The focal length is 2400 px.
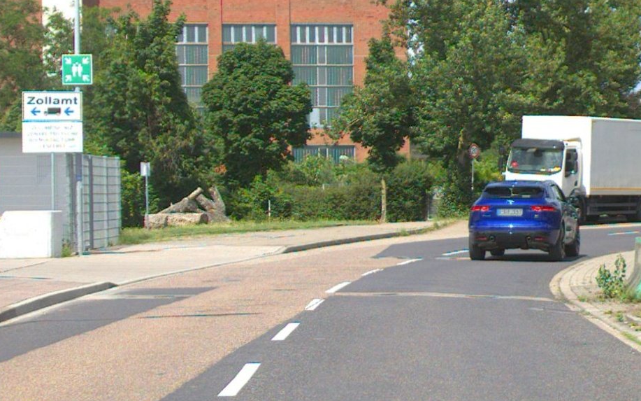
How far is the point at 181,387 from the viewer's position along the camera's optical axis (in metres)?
17.3

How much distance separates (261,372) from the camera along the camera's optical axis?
18518 millimetres

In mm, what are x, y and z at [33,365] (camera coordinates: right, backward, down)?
(-2343, -19720, 1340)

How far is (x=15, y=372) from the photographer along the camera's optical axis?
19.1m

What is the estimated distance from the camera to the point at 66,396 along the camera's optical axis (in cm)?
1676

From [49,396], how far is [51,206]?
38.2 meters

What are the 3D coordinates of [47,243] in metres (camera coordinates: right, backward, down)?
(-5.52, -48.71, 0.87)

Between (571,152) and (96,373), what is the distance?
5954 cm

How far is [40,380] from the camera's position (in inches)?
720

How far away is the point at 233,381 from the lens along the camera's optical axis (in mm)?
17653

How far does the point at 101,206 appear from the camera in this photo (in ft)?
163

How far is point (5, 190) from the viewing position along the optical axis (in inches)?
2101

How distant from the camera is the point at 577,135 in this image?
77697mm

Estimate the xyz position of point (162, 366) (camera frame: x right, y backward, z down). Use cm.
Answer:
(-128, -1948, 134)
